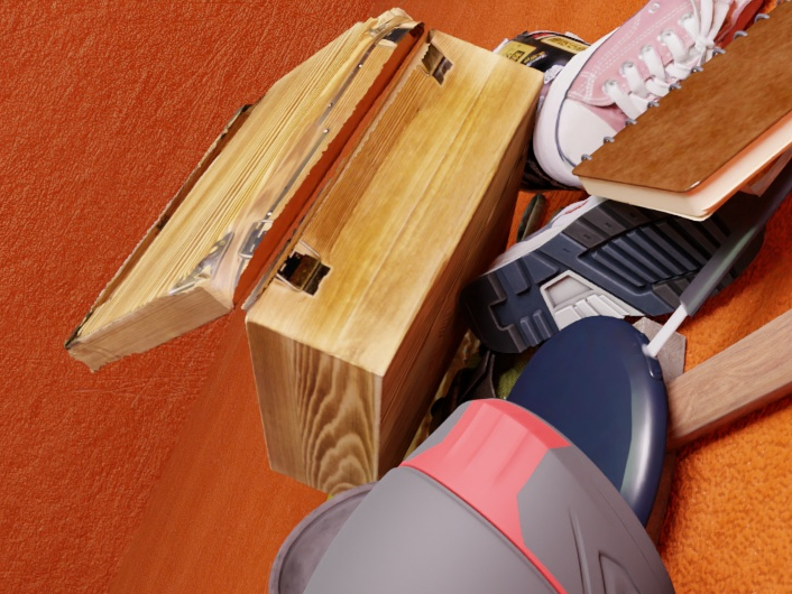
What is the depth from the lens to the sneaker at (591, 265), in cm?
70.6
